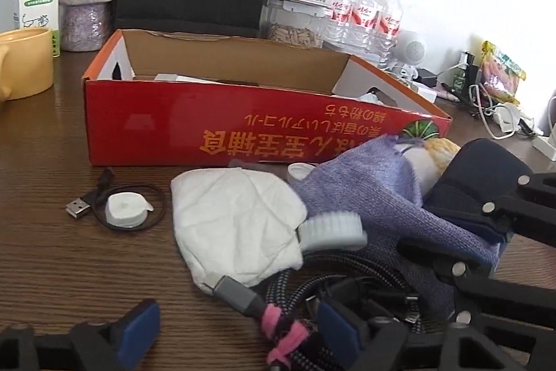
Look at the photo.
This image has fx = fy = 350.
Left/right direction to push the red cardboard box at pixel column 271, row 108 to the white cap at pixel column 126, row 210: left.
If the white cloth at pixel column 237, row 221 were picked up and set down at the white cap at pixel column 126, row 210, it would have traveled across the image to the left.
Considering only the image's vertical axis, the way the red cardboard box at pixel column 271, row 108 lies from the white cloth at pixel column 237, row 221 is up.
